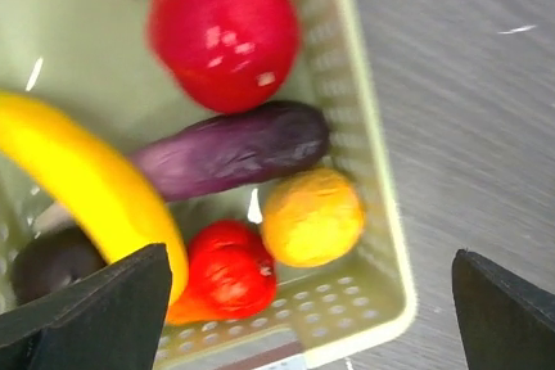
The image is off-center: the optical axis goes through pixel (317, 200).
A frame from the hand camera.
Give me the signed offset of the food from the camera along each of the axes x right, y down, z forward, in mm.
(-41, -77, 226)
